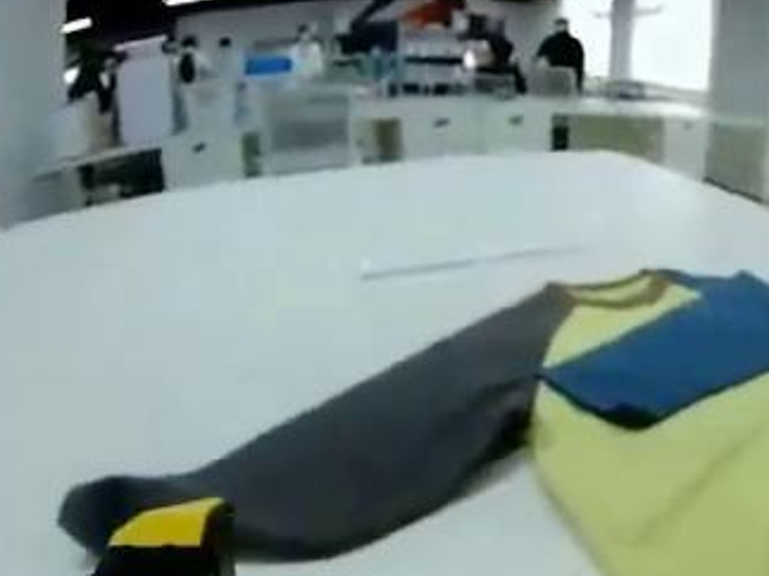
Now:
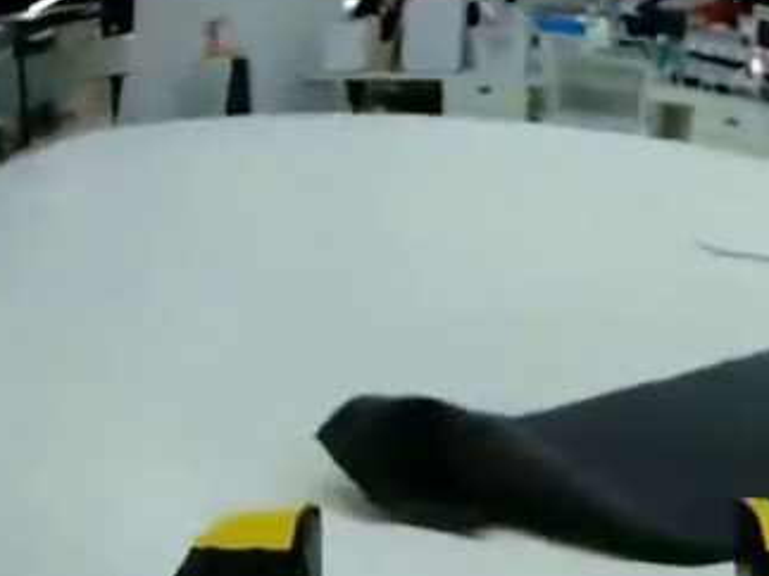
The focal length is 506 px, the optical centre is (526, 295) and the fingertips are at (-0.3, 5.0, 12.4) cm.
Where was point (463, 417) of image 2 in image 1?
[141, 486]
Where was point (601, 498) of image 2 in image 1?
[255, 532]
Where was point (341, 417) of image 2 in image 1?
[67, 505]
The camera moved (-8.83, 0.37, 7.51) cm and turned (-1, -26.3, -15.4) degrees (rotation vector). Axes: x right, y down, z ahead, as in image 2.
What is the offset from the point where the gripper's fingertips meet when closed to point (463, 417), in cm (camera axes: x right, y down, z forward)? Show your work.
In image 1: (141, 486)
Lens distortion: too large to triangulate
Depth ≈ 19.2 cm
Right of the camera ≈ -2.5 cm
Down from the camera ≈ 4.8 cm
Offset = (right, down, depth) - fingertips = (-2.5, 4.8, 19.2) - (-0.3, 5.0, 12.4) = (-2.2, -0.2, 6.8) cm
If I closed now, would that point be between the fingertips? no
